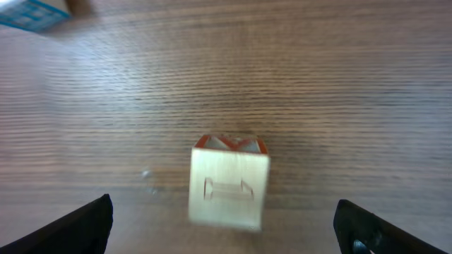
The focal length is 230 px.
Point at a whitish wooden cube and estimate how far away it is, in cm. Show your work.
Pixel: (229, 156)
Endpoints: (191, 174), (265, 185)
Span in pixels = √((265 − 191)² + (185 − 174)²) = 75 px
Actual span ≈ 2.8 cm
Depth = focal length × actual span ÷ span in pixels = 230 × 2.8 ÷ 75 = 8.6 cm
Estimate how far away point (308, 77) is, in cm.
13.6
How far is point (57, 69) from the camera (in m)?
0.15
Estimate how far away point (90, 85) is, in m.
0.15
